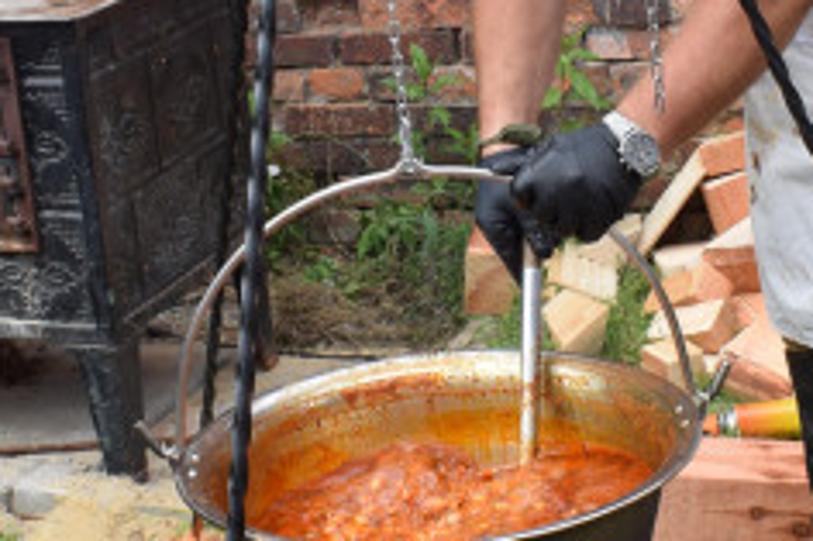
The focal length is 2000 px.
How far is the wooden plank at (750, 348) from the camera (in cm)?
479.7
